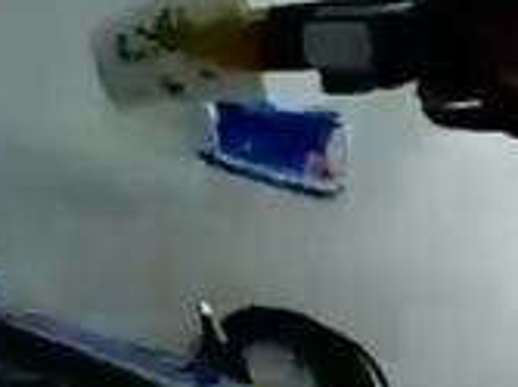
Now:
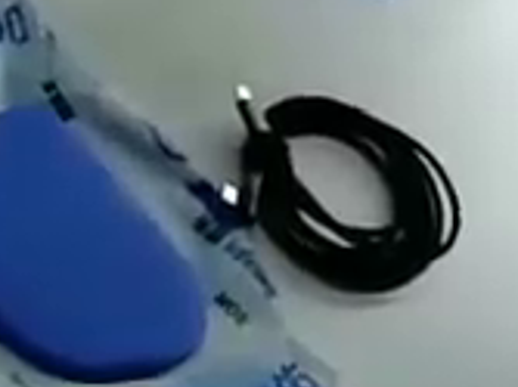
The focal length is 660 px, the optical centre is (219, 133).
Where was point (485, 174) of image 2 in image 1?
[415, 363]
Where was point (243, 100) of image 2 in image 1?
[205, 314]
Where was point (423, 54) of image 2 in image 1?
[359, 255]
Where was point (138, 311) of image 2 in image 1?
out of view
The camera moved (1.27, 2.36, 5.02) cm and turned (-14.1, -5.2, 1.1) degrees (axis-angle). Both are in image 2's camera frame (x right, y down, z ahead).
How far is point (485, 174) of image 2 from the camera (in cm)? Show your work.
In image 1: (415, 363)
Lens distortion: too large to triangulate
Depth by eye ≈ 36.5 cm
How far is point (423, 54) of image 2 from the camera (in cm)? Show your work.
In image 1: (359, 255)
Lens distortion: too large to triangulate
Depth by eye ≈ 41.8 cm
